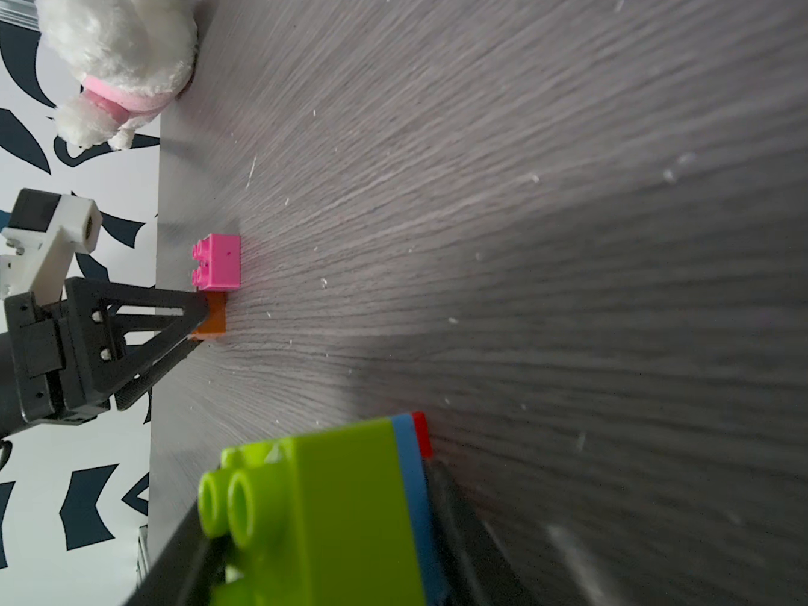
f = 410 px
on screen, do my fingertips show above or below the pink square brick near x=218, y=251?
Below.

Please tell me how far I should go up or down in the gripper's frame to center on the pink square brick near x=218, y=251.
Down: 2.6 cm.

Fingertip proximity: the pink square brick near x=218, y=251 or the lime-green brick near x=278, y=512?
The lime-green brick.

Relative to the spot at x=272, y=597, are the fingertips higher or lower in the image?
Higher.

